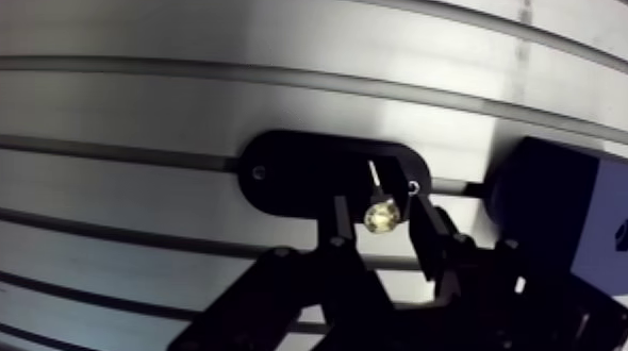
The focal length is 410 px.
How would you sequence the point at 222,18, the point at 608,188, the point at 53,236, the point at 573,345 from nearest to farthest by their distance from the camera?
the point at 573,345
the point at 608,188
the point at 222,18
the point at 53,236

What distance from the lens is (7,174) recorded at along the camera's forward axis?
20.9 centimetres

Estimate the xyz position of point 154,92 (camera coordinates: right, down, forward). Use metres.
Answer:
(-0.086, -0.045, 0.206)

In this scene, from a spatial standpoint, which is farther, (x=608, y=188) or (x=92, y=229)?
(x=92, y=229)

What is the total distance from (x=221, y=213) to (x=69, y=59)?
130 mm

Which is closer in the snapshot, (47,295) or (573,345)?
(573,345)

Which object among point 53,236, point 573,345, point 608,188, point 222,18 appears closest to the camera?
point 573,345

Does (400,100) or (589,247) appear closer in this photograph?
(589,247)

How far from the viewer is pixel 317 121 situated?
21.6 centimetres

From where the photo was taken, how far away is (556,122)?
230mm

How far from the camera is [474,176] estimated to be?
0.229 meters

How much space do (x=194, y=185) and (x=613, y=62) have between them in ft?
0.953

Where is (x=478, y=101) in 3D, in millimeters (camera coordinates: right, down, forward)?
(97, -43, 224)

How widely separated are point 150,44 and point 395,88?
0.446 feet

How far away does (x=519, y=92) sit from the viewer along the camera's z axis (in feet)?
0.714

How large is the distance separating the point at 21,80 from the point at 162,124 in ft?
0.329

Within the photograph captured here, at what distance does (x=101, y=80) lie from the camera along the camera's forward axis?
0.660 feet

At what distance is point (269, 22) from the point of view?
20.1cm

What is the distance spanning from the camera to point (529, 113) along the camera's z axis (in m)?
0.227

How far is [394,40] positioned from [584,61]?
0.134m

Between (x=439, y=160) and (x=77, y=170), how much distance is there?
21.1cm

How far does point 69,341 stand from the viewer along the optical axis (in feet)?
0.786

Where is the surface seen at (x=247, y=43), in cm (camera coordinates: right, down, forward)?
(-3.4, -6.9, 20.3)
